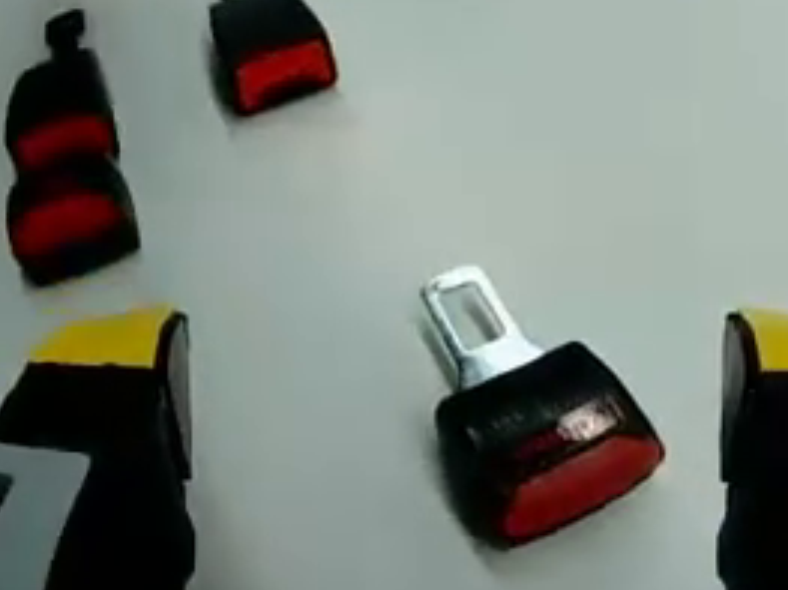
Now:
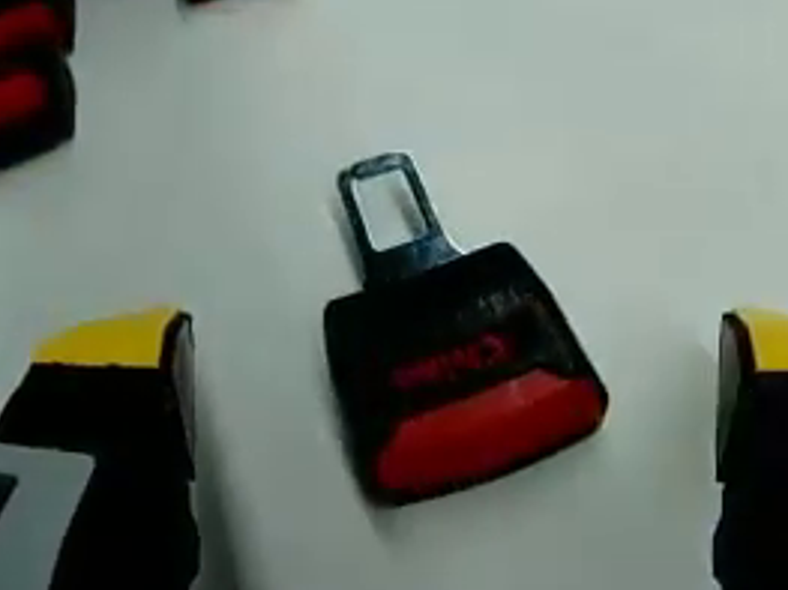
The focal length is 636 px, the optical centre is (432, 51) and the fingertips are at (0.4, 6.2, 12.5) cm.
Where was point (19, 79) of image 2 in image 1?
[83, 198]
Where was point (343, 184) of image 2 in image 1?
[425, 298]
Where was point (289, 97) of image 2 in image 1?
[350, 212]
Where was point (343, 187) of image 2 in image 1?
[425, 301]
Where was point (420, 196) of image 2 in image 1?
[494, 304]
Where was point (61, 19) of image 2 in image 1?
[106, 128]
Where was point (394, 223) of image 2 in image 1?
[475, 330]
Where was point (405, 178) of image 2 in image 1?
[479, 290]
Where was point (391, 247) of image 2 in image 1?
[476, 352]
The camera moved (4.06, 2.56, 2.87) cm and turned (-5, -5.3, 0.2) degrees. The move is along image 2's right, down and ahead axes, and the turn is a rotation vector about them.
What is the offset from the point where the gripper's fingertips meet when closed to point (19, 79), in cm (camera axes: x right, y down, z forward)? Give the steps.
In image 1: (83, 198)
Lens distortion: too large to triangulate
Depth by eye ≈ 18.9 cm
Right of the camera ≈ -14.5 cm
Down from the camera ≈ 1.0 cm
From the fingertips = (right, down, depth) − fingertips = (-14.5, 1.0, 18.9) − (0.4, 6.2, 12.5) = (-14.9, -5.2, 6.4) cm
Between the fingers? no
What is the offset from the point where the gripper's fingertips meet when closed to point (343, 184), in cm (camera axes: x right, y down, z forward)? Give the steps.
In image 1: (425, 298)
Lens distortion: small
With the camera's turn undone = (425, 298) rotated by (5, 5.3, -0.2) degrees = (484, 237)
Parallax in x = 484 − 343 = 141 px
Pixels from centre = 484 − 432 = 52 px
Depth = (focal length × move right − pixels from centre × move ahead) ÷ parallax = (636 × 4.06 − 52 × 2.87) ÷ 141 = (2582.16 − 149.24) ÷ 141 = 2432.92 ÷ 141 = 17.3 cm
Right of the camera = (x − centre x) × depth ÷ focal length = (343 − 432) × 17.3 ÷ 636 = -2.4 cm
Down from the camera = (y − centre y) × depth ÷ focal length = (184 − 51) × 17.3 ÷ 636 = 3.6 cm
From the fingertips = (right, down, depth) − fingertips = (-2.4, 3.6, 17.3) − (0.4, 6.2, 12.5) = (-2.8, -2.6, 4.8) cm
Between the fingers? no
